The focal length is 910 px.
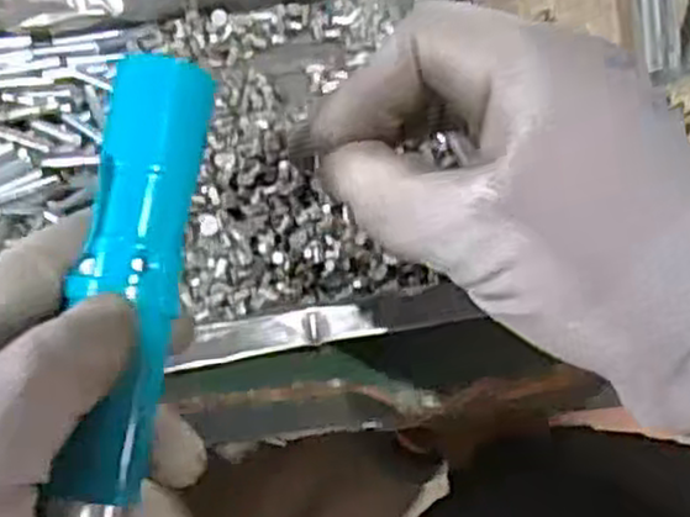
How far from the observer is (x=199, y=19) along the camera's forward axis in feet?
1.279

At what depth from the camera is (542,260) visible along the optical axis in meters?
0.245

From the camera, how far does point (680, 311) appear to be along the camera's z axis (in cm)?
24.3

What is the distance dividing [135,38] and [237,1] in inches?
1.84

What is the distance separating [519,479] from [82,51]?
0.288 metres

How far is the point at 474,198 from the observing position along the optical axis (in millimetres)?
250

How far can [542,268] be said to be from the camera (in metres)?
0.246

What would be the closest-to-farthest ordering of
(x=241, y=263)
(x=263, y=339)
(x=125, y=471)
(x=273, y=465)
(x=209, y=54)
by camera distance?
1. (x=125, y=471)
2. (x=263, y=339)
3. (x=241, y=263)
4. (x=209, y=54)
5. (x=273, y=465)

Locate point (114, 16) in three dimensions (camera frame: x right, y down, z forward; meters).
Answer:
(-0.096, -0.101, 0.374)

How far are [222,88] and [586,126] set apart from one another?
177mm

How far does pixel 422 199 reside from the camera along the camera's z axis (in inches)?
9.97

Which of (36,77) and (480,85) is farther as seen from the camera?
(36,77)

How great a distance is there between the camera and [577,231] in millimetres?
243

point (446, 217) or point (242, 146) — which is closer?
point (446, 217)

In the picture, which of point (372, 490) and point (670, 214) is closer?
point (670, 214)

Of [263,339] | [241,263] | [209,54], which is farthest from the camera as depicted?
[209,54]

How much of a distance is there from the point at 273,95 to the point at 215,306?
3.98 inches

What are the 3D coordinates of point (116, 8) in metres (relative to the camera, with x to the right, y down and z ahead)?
(-0.095, -0.104, 0.374)

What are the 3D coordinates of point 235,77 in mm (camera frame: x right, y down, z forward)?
(-46, -76, 382)

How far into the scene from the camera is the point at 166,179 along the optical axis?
0.801ft

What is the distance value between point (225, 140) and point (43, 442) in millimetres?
193

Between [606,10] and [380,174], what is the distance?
0.780 ft

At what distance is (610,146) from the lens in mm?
243
